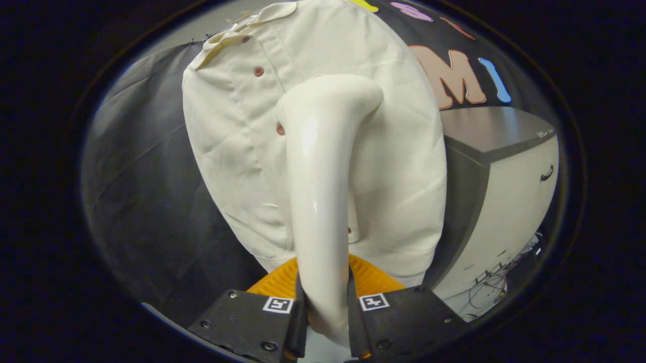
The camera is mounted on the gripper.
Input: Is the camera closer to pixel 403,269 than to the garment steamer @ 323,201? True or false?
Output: false
